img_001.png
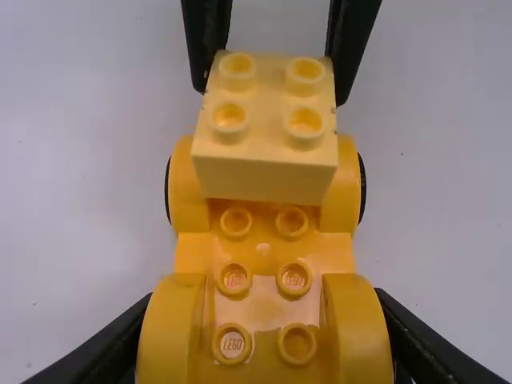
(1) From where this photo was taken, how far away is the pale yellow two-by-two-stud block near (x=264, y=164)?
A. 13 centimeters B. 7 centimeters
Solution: B.
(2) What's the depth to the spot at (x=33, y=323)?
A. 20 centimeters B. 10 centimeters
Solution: B.
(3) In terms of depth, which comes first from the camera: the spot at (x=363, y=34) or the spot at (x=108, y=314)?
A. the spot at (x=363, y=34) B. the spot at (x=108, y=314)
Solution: A.
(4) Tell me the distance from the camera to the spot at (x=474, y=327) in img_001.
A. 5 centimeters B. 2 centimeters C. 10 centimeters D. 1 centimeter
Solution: C.
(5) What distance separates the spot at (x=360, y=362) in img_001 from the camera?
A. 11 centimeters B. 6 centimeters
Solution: B.
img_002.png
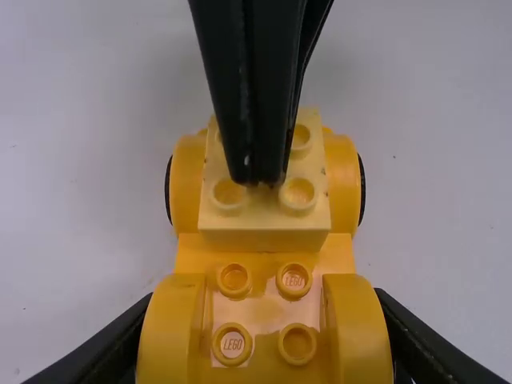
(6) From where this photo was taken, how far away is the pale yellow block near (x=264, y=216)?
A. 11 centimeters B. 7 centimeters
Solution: B.
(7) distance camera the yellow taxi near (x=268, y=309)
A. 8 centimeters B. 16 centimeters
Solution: A.
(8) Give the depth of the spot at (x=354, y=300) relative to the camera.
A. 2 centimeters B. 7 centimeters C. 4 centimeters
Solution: B.
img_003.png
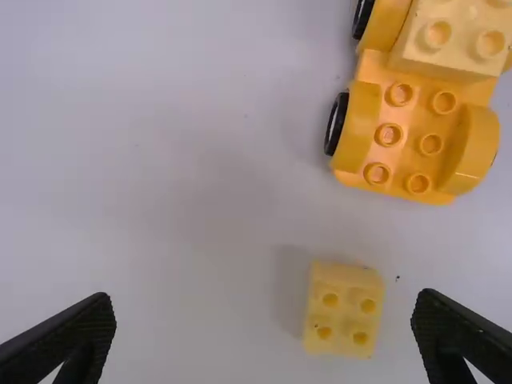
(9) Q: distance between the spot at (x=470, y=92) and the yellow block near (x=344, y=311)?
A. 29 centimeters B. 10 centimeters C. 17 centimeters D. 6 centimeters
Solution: B.
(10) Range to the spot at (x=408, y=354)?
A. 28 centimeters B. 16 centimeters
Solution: B.
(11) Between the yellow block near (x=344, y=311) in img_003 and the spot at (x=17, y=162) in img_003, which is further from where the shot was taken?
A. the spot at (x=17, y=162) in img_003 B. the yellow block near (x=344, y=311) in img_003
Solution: A.
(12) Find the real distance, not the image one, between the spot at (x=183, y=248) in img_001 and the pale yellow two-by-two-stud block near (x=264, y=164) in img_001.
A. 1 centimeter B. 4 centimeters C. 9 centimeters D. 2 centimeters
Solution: B.
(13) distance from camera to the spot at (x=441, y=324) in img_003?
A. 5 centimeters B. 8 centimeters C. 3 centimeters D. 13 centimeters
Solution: B.
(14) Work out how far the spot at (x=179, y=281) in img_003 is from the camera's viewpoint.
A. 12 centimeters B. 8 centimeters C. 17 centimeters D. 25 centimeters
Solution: C.
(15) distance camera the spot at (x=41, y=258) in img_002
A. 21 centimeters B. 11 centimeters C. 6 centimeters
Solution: B.
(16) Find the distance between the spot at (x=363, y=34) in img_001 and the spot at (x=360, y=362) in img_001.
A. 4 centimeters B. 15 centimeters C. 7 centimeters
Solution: C.
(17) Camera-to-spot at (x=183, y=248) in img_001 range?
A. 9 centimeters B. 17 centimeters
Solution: A.
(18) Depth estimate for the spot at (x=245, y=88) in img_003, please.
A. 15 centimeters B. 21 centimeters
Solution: A.
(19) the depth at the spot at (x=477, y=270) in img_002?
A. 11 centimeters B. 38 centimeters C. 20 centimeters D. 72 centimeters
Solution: A.
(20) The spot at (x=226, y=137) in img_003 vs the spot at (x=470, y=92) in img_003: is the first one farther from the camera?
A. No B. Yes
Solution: B.
